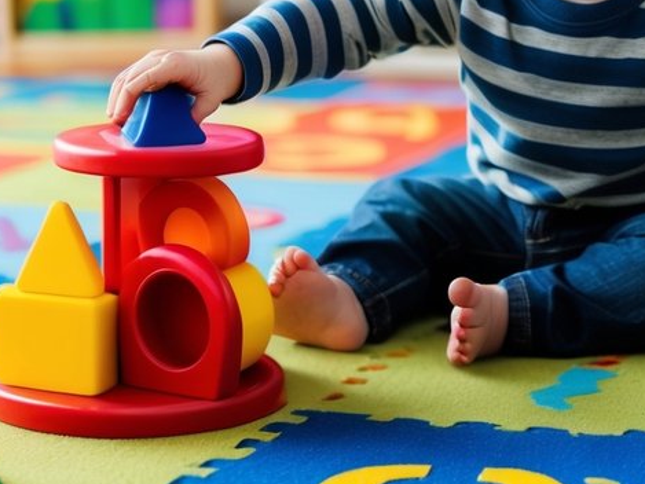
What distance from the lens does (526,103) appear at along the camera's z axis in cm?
143

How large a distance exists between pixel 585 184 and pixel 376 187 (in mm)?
183

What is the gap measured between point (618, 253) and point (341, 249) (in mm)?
212

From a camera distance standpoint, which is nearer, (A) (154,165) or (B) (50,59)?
(A) (154,165)

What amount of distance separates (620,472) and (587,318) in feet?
0.83

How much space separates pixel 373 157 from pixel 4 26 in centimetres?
110

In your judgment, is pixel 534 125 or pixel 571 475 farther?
pixel 534 125

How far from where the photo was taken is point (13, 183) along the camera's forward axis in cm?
205

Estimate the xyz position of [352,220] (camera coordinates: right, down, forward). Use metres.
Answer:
(0.02, -0.02, 1.49)

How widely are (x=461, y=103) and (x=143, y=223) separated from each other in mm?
1392

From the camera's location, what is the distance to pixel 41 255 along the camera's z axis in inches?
47.3

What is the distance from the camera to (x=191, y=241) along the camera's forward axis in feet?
4.02

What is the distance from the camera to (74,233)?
119 centimetres

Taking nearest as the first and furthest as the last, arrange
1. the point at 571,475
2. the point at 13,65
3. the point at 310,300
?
the point at 571,475 → the point at 310,300 → the point at 13,65

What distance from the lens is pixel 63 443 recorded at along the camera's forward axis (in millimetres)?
1173

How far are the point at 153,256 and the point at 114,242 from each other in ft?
0.13

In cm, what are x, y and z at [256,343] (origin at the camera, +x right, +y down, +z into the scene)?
(-4, 7, 123)

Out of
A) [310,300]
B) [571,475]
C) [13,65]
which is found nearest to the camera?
[571,475]

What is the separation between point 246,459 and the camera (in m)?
1.14

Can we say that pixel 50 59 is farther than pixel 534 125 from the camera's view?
Yes

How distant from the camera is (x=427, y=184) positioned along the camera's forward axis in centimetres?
150

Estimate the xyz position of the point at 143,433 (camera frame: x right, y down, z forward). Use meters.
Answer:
(-0.11, 0.12, 1.18)

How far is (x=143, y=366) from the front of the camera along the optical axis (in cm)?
121
